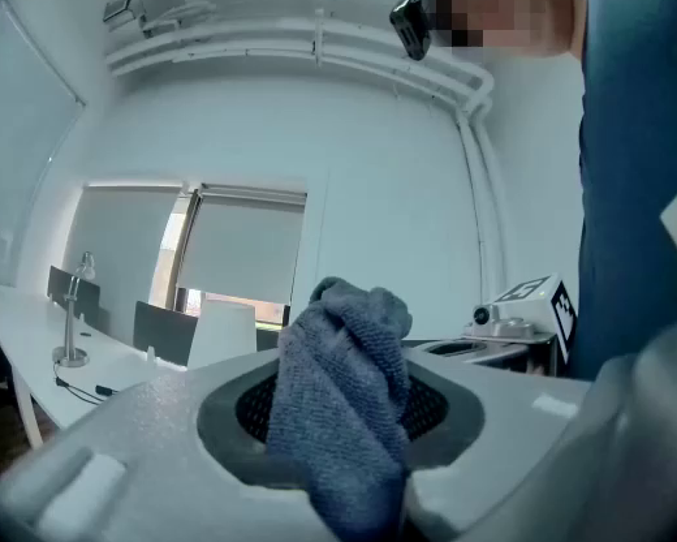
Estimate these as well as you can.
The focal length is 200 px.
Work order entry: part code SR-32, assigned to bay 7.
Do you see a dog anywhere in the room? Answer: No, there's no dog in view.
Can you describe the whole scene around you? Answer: A bunched blue-grey cloth sits upright over a dark-rimmed opening in a light-coloured surface right in front of me. Behind it is a white-walled room with pipes along the wall and ceiling, windows with blinds mostly lowered, and a white desk with a lamp on the left. Someone in blue clothing is partly in view on the right.
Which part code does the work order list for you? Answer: SR-32
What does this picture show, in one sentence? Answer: It shows a close view of a crumpled blue-grey cloth in a white room, with a desk and windows behind it and part of a person at the right.
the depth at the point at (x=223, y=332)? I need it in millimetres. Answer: 342 millimeters.
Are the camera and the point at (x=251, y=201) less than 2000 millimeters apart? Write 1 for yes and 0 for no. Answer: 1
